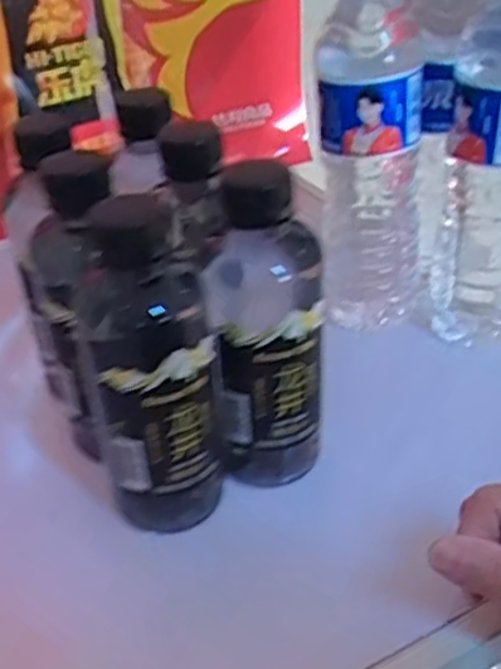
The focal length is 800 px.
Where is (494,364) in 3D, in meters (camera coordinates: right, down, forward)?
(0.155, 0.020, 0.519)

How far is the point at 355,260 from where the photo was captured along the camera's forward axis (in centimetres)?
51.4

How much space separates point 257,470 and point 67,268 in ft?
0.462

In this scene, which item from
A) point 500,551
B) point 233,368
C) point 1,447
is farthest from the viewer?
point 1,447

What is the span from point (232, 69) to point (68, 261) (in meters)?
0.445

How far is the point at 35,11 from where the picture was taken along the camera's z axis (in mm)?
652

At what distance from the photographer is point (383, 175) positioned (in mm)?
476

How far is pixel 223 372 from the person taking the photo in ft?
1.259

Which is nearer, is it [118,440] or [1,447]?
[118,440]

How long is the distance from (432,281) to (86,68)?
361mm

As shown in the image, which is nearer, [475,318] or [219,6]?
[475,318]

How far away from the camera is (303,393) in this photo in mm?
392

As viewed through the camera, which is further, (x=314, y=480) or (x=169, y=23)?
(x=169, y=23)

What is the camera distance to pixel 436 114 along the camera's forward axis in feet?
1.559

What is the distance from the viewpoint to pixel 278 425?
39.4 centimetres

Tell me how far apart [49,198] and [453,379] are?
28.9 centimetres

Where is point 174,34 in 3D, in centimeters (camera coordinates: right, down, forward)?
(-6.8, -26.3, 72.7)

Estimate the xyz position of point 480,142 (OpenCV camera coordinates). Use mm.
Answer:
(123, -102, 445)

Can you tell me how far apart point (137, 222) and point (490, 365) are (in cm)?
28.6

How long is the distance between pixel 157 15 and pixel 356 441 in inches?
16.28

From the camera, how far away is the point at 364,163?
46.3 centimetres

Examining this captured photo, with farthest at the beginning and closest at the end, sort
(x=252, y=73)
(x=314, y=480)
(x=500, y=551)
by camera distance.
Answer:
(x=252, y=73)
(x=314, y=480)
(x=500, y=551)

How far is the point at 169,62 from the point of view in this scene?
2.419ft
